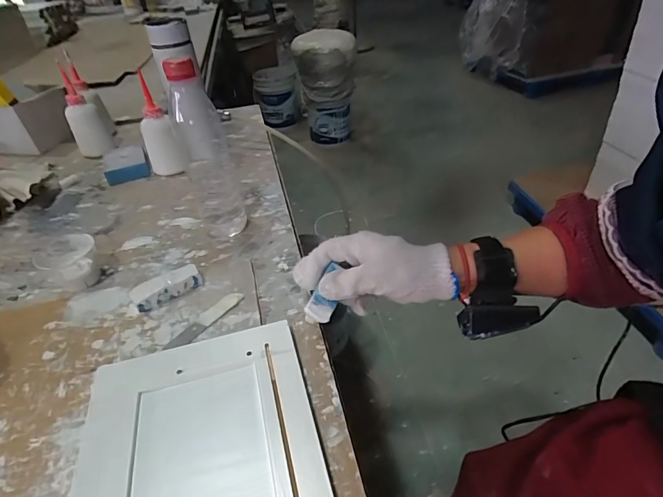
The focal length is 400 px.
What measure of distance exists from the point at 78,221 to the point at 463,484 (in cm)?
60.9

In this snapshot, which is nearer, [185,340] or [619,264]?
[619,264]

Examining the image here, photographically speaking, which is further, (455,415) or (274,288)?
(455,415)

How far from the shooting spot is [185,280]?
1.444ft

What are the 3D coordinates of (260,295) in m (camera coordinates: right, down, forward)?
(-0.079, 0.052, 0.445)

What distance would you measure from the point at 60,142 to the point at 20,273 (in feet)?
1.414

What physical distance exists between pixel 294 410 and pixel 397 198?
184.0 cm

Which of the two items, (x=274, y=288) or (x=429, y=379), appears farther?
(x=429, y=379)

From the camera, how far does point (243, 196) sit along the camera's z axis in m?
0.619

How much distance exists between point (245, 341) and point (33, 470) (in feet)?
0.604

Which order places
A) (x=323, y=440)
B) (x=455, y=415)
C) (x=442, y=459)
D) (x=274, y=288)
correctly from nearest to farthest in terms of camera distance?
(x=323, y=440) < (x=274, y=288) < (x=442, y=459) < (x=455, y=415)

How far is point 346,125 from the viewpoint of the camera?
249.4 cm

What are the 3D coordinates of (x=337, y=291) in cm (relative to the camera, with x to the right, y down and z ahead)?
(0.6, 3.9, 35.9)

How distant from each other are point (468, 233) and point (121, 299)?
2.049 meters

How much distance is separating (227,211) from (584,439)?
433 mm

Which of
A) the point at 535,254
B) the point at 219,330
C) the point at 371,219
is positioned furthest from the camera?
the point at 371,219

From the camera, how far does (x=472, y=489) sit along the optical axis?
1.129 feet

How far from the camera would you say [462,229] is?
2.223 meters

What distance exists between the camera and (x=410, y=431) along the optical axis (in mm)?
1093

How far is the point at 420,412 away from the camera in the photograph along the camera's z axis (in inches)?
44.92

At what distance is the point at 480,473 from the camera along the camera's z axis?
35.1 centimetres

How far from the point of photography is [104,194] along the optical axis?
0.655 meters

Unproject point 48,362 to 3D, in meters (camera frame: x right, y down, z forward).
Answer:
(-0.277, 0.112, 0.387)
